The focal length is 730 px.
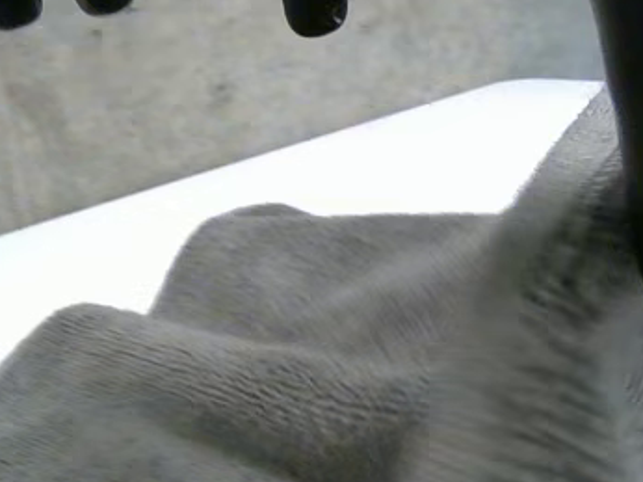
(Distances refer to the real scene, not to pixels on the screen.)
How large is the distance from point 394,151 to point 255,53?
17.8 cm

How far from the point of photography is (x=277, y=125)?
77.3 cm

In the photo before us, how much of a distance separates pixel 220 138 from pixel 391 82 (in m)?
0.23

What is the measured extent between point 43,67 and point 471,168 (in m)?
0.38

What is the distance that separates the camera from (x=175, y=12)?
0.68 metres

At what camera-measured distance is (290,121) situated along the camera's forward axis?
2.566 feet

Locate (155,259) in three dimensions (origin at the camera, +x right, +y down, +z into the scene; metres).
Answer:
(-0.118, 0.013, 0.518)

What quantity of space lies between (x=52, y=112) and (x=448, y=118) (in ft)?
1.34

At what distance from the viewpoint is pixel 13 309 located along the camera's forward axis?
467 mm

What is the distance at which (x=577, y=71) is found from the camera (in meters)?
1.06

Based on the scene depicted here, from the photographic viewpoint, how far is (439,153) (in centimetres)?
66.6

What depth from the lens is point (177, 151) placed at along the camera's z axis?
71.0 centimetres

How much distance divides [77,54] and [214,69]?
0.14 meters

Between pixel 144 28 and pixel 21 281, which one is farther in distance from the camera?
pixel 144 28

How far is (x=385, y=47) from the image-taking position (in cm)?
83.8

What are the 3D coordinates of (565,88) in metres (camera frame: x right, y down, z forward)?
(0.286, -0.179, 0.847)

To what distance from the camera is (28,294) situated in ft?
1.60

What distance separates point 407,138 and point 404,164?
0.10 meters

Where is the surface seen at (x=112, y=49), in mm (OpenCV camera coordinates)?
(-189, -174, 649)
